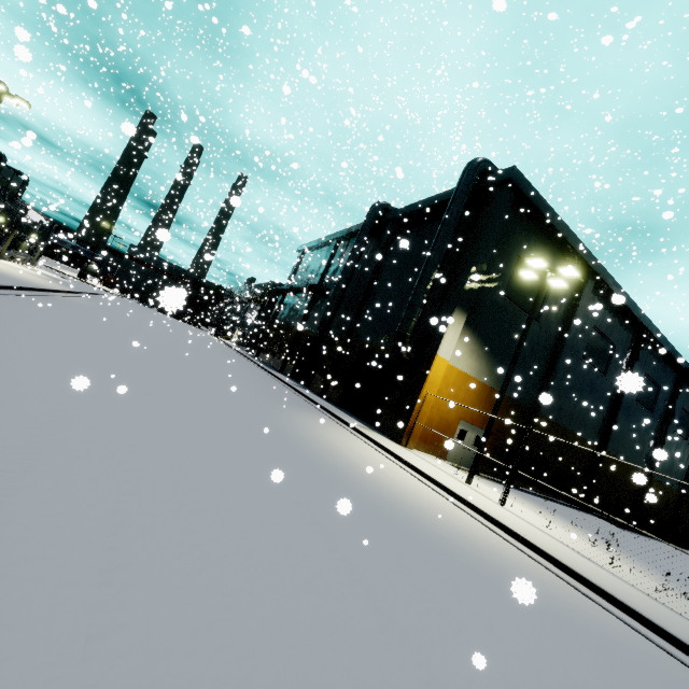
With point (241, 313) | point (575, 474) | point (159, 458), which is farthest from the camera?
point (241, 313)

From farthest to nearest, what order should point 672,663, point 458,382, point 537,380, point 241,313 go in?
point 241,313, point 537,380, point 458,382, point 672,663

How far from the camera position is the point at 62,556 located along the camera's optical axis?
2.80 meters

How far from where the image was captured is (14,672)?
1937mm

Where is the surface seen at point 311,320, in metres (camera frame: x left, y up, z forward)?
(3.27, 2.41, 34.31)

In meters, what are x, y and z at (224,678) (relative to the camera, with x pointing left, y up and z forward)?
(0.83, -2.31, 2.38)

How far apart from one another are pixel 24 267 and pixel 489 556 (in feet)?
123

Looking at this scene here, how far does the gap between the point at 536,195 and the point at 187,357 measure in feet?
68.7

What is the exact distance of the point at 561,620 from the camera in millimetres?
5680

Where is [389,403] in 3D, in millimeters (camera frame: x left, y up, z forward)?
(-2586, -3396, 19938)

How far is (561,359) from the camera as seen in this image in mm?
22922

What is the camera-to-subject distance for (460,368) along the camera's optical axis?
63.2 feet

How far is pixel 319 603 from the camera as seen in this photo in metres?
3.56

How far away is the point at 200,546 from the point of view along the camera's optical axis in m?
3.66

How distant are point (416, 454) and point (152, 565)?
47.9ft

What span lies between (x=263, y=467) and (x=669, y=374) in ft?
135

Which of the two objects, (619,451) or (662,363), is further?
(662,363)

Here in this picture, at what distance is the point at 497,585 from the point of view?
6.00 metres

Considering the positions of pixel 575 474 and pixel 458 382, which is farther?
pixel 575 474

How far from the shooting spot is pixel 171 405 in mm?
8367

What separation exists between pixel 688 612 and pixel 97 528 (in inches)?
523

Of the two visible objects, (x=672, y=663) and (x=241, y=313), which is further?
(x=241, y=313)

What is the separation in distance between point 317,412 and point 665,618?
14.0 m
